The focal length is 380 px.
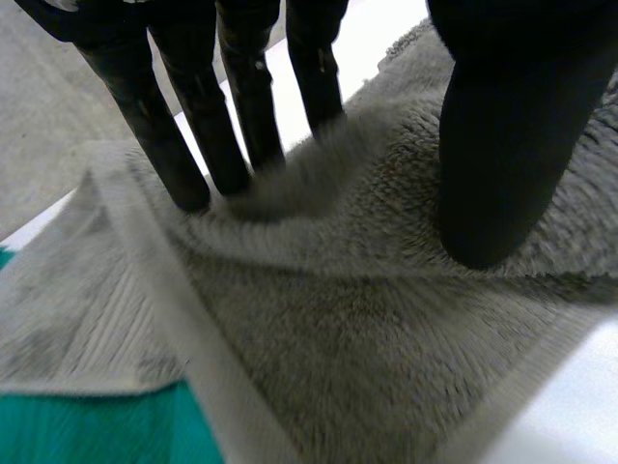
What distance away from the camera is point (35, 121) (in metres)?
0.49

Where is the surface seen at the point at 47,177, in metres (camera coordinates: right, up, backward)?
(-0.357, 0.079, -0.512)

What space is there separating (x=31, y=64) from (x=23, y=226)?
210 millimetres

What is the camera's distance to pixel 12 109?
47.6 cm

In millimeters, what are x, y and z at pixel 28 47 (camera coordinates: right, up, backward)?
(-357, 238, -477)

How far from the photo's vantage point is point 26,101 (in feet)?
1.59

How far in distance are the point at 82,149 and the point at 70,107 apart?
2.22 inches

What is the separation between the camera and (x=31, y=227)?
1.596 ft

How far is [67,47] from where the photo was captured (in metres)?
0.51

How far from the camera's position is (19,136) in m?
0.48

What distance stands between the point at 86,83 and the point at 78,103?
0.101ft

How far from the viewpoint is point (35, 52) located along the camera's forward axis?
1.582ft

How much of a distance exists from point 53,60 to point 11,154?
5.34 inches

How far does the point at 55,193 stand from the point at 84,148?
7.5 centimetres

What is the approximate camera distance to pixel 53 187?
51.8 cm

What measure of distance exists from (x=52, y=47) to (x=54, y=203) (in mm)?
205

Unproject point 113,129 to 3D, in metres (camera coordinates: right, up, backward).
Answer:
(-0.291, 0.157, -0.558)

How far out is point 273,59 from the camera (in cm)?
66.6
